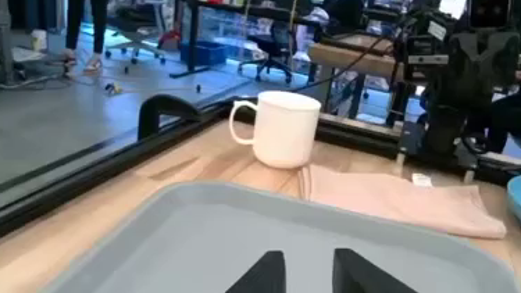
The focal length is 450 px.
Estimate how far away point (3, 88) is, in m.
3.59
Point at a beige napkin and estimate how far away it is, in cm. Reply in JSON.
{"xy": [443, 208], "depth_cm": 57.4}
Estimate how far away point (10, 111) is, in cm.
318.3
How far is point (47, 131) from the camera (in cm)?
293.8
